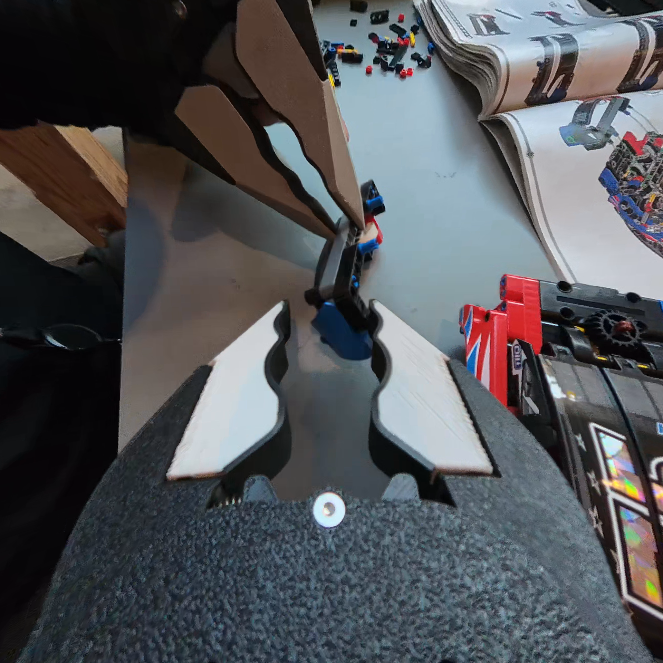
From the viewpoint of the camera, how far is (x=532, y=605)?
0.041m

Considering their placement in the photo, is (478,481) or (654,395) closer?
(478,481)

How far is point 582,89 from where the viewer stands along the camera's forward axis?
24.4cm

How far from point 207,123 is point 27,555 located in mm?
289

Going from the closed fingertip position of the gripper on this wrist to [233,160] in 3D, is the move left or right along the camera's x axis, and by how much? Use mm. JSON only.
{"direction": "left", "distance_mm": 49}

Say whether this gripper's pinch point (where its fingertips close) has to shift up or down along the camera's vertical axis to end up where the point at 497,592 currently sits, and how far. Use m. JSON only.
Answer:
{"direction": "down", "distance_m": 0.054}

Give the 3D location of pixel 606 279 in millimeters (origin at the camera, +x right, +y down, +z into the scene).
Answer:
(194, -36, 196)

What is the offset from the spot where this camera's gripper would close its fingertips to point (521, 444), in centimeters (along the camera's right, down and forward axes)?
(4.7, 4.2, -8.5)

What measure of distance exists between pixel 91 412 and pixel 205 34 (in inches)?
9.80

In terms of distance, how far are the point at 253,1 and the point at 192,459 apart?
167mm

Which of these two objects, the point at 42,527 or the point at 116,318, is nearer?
the point at 42,527

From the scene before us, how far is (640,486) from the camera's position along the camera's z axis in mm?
89

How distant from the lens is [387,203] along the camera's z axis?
23.5cm

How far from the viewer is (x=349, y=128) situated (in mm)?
276

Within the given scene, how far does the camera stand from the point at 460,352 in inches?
7.13

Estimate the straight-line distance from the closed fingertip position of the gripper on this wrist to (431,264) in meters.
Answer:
0.101

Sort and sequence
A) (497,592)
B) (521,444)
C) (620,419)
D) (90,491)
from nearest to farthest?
(497,592) < (521,444) < (620,419) < (90,491)

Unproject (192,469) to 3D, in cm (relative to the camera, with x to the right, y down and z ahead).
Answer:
(-3.1, 3.1, 6.2)

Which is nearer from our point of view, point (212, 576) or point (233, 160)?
point (212, 576)

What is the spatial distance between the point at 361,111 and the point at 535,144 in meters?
0.166

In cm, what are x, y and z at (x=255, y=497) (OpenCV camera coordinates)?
(-1.6, 3.4, 5.6)

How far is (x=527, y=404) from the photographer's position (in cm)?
11.2

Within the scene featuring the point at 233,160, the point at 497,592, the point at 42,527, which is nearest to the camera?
the point at 497,592

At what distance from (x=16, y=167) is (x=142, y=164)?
2.715ft

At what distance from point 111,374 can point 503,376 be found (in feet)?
0.928

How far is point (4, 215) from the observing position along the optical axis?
1192mm

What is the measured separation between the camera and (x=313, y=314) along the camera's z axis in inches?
7.70
